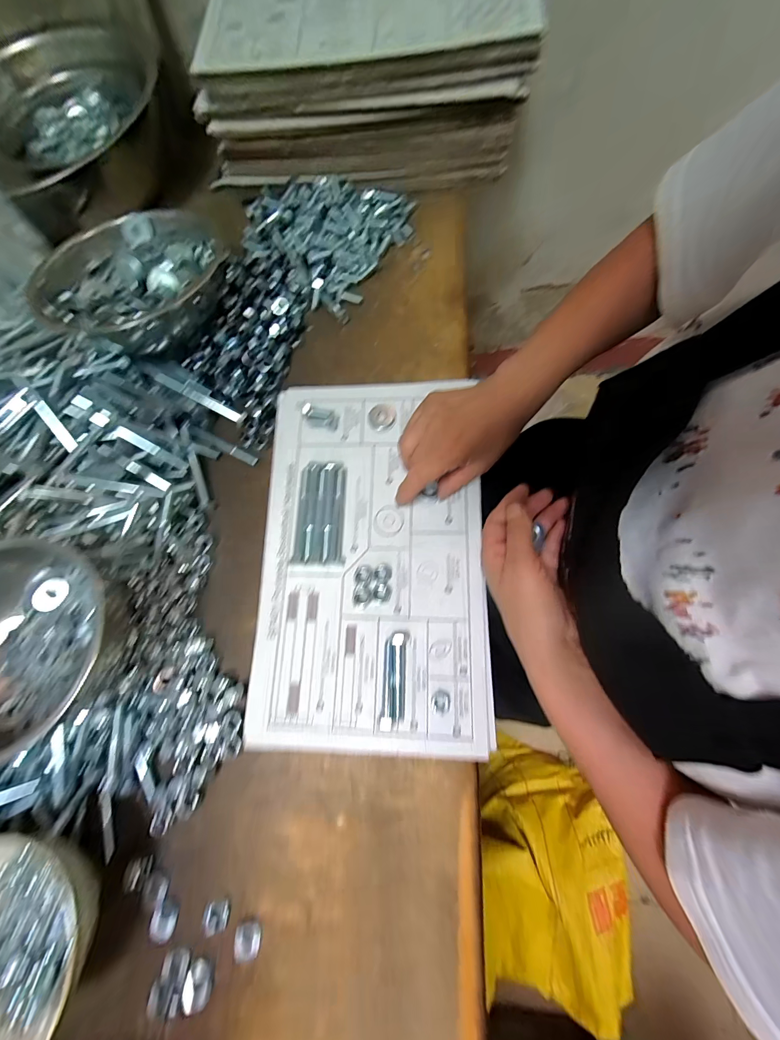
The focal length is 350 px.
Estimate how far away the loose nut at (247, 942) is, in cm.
28.7
